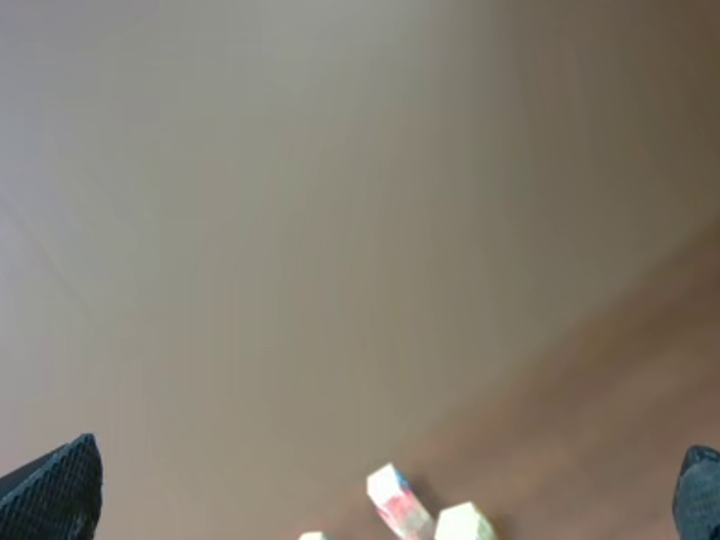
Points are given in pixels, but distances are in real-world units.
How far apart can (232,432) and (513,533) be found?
1.087 ft

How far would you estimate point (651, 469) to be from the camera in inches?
16.62

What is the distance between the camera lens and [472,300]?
2.146 ft

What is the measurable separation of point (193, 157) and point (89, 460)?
53.8cm

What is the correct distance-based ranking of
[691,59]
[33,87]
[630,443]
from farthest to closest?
[691,59] > [33,87] > [630,443]

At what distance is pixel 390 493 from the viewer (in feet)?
1.842

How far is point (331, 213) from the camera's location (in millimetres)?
621

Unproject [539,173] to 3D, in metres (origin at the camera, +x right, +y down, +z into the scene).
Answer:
(0.193, -0.104, 0.629)

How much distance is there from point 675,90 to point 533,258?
0.773 feet

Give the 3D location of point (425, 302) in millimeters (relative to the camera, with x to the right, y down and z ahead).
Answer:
(72, 35, 650)

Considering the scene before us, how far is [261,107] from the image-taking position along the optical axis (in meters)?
0.593

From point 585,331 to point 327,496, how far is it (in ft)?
1.131

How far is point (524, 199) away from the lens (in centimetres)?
63.4

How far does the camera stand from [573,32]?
0.601 m

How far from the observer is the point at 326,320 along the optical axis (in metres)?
0.646

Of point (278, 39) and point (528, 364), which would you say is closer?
point (278, 39)

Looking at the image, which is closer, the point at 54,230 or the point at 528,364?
the point at 54,230

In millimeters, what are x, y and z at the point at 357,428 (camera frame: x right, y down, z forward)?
(-2, 178, 676)

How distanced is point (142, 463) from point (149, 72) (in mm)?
412

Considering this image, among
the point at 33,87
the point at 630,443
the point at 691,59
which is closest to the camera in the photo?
the point at 630,443

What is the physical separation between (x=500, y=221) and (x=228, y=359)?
1.072ft

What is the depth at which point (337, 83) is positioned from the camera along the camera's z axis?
0.594 meters

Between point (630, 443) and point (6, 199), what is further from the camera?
point (6, 199)
